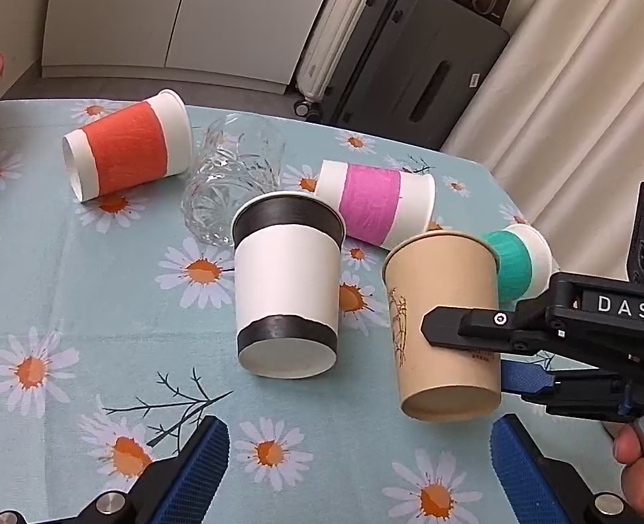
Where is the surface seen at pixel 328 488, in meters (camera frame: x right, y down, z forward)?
(0.002, 0.119, 0.194)

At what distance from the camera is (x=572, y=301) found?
12.4 cm

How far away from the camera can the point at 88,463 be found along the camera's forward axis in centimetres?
16.0

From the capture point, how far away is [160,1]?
1.144 meters

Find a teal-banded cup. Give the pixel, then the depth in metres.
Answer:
(517, 263), 0.313 metres

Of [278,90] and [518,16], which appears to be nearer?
[518,16]

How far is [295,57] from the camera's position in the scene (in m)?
1.462

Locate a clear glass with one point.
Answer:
(235,184)

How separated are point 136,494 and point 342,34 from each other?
1.446 meters

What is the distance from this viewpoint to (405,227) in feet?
1.008

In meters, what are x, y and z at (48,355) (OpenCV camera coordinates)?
(-0.156, 0.046, 0.190)

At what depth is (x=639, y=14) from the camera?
0.656 m

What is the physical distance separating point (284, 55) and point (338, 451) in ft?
5.061

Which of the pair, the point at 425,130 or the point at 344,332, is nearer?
the point at 344,332

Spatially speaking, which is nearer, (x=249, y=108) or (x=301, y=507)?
(x=301, y=507)

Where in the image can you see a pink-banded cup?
(374,203)

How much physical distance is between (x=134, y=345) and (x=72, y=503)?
0.097m

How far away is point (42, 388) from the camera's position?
176mm

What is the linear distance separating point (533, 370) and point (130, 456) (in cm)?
22.0

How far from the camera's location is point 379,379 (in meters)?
0.257

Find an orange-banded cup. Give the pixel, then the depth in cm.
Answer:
[129, 154], 26.5 cm
